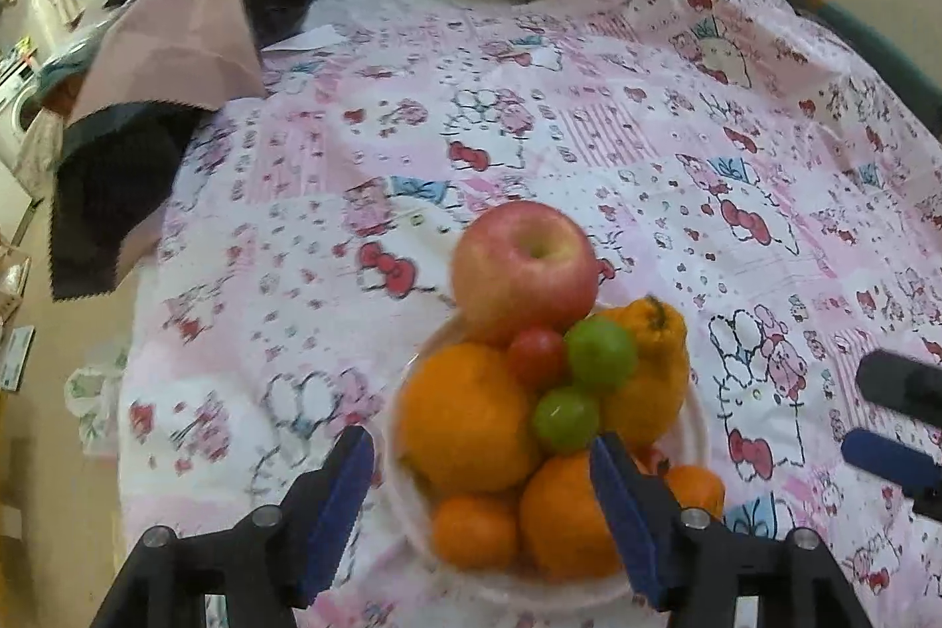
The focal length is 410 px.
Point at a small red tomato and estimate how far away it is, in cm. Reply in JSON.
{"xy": [536, 357], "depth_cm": 18.3}
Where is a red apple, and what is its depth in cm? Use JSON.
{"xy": [524, 271], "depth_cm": 19.4}
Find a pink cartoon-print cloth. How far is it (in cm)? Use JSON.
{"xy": [709, 137], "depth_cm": 38.0}
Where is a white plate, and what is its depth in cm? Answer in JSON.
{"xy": [404, 503], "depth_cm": 20.5}
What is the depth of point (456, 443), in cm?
18.7
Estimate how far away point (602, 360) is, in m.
0.171
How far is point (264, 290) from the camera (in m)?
0.285
